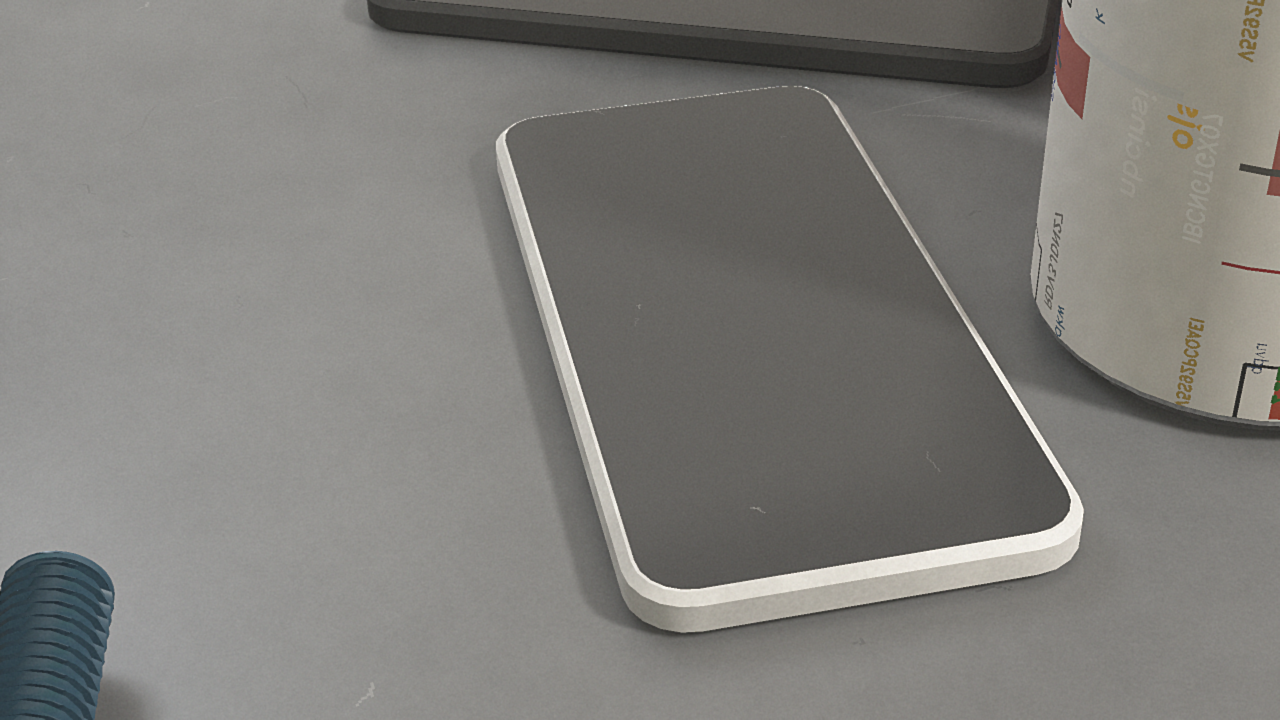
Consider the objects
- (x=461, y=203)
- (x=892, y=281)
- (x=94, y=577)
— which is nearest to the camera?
(x=94, y=577)

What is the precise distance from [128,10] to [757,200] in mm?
179

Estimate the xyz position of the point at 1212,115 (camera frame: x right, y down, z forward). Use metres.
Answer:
(0.084, -0.036, 0.272)

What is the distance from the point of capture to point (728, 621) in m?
0.268

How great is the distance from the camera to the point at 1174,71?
273 millimetres

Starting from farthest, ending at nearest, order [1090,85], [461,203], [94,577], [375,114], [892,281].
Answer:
[375,114] → [461,203] → [892,281] → [1090,85] → [94,577]

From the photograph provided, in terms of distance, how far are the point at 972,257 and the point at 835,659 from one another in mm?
109

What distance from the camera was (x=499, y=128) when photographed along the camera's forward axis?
0.392 metres

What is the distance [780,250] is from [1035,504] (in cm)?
7.9

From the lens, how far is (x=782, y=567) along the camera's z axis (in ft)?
0.881

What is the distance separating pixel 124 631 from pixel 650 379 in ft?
0.300

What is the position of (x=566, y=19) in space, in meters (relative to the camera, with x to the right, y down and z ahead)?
(-0.016, -0.076, 0.416)

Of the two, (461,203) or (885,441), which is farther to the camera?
(461,203)

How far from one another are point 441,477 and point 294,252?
0.249ft

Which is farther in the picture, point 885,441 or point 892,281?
point 892,281

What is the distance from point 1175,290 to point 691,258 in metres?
0.087

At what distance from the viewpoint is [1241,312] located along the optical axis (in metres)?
0.287

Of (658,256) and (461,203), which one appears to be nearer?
(658,256)

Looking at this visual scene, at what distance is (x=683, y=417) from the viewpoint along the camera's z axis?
297mm

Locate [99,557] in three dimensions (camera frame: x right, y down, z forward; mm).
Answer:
(-83, 30, 287)

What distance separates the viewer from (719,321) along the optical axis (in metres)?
0.319

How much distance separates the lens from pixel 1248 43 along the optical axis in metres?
0.263

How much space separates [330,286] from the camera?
13.60 inches
